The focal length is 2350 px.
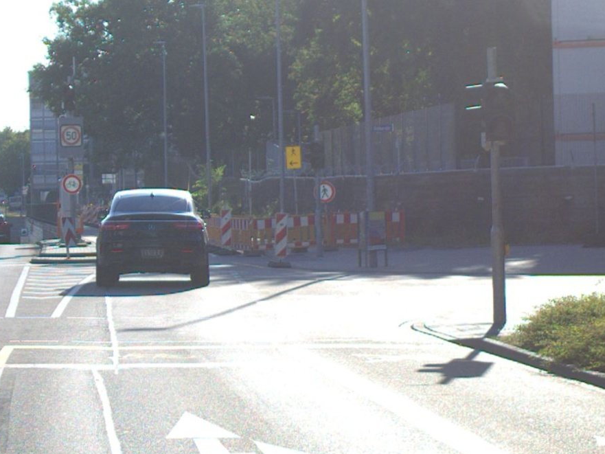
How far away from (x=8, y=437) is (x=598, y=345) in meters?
7.44

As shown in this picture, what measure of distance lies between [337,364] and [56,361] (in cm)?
279

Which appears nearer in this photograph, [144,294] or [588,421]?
[588,421]

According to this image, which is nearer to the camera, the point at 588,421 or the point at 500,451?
the point at 500,451

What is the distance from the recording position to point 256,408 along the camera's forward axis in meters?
17.8

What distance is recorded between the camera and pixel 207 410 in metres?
17.5

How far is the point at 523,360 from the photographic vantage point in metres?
23.4

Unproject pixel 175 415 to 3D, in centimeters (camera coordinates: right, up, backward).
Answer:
(-92, -136, -1706)

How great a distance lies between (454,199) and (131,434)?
5101 centimetres

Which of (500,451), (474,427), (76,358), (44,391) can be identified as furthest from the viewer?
(76,358)

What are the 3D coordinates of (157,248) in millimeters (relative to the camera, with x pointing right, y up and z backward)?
(-2488, -378, -40470)

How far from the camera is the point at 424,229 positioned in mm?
66318

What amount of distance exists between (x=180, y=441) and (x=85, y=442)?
63cm

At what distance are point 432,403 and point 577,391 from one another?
173 centimetres

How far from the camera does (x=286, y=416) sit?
17127mm

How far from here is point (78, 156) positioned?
234 feet

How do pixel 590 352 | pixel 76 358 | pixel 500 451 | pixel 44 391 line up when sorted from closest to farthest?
pixel 500 451
pixel 44 391
pixel 590 352
pixel 76 358

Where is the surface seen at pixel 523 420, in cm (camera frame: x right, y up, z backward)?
(157, -137, -1684)

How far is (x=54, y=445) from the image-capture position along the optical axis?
49.1 ft

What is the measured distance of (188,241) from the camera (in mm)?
40609

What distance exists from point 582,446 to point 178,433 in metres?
2.69

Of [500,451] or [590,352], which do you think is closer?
[500,451]

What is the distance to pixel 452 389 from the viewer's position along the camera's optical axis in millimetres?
19557
